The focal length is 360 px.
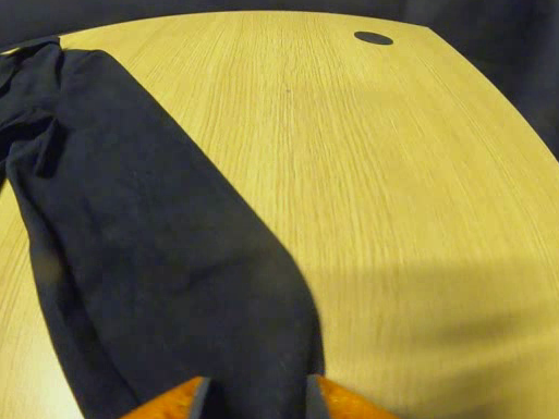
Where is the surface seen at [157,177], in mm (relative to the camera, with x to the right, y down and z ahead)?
(-78, -26, 223)

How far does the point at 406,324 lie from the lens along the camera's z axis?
0.559 ft

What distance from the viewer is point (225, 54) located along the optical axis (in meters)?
0.39

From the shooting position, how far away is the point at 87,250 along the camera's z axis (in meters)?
0.18

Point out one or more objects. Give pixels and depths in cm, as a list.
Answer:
- yellow wooden table [434, 207]: 23.1 cm

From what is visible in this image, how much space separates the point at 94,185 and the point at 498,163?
31.9 centimetres

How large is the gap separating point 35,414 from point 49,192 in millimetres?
167

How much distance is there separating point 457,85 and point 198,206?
35.4cm

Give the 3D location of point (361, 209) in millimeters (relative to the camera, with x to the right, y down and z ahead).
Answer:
(52, -1, 225)

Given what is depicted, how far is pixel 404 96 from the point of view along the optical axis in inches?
13.27

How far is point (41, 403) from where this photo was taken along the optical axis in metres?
0.13

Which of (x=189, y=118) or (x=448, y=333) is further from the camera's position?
(x=189, y=118)

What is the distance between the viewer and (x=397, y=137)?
283mm

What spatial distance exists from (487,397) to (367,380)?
0.07m

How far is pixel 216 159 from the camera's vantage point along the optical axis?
0.830 feet

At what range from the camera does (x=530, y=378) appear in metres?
0.15

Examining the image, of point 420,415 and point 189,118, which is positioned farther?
point 189,118
